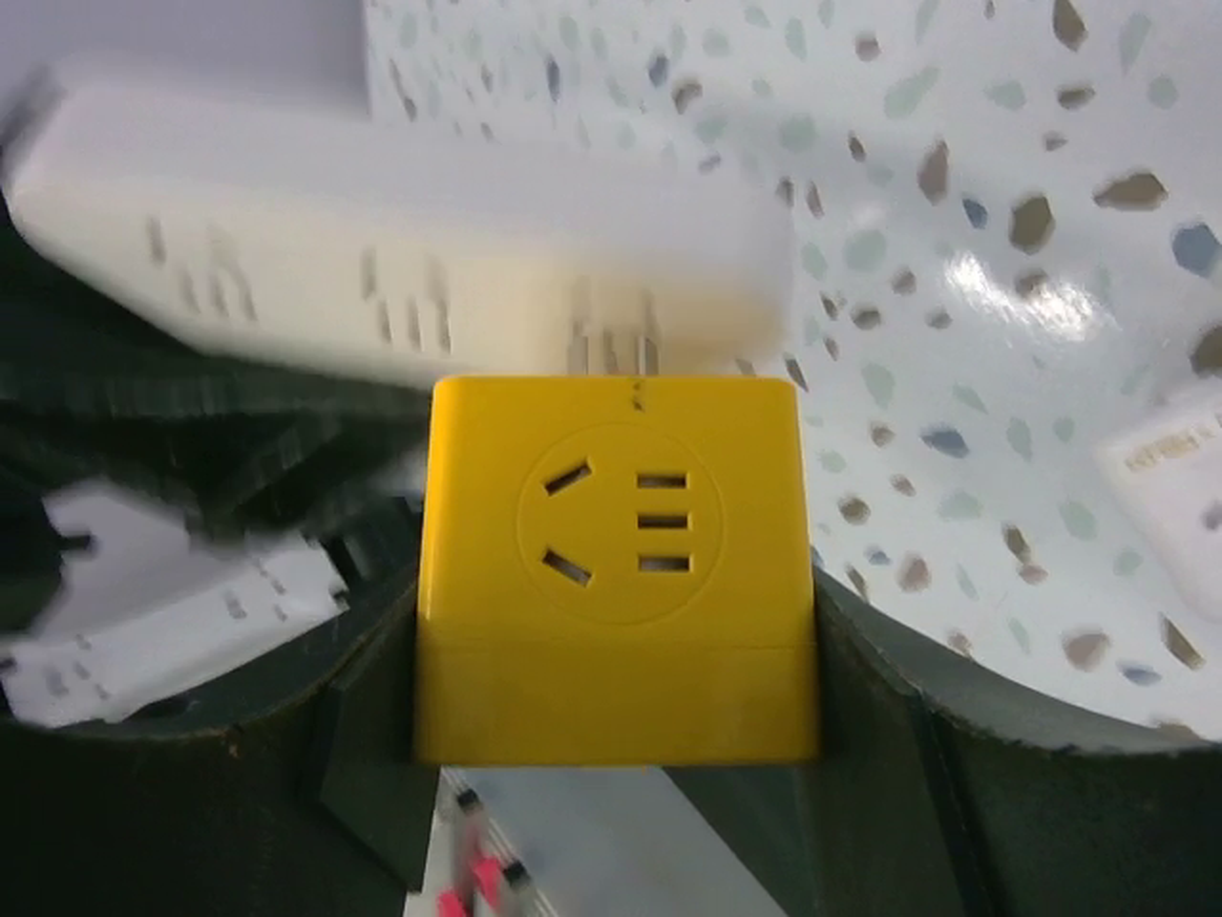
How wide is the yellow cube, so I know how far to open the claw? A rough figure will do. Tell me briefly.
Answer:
It's about 6 cm across.
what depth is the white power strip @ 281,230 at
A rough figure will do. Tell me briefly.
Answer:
14 cm, roughly.
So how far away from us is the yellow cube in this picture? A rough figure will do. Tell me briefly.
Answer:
Its depth is about 11 cm.
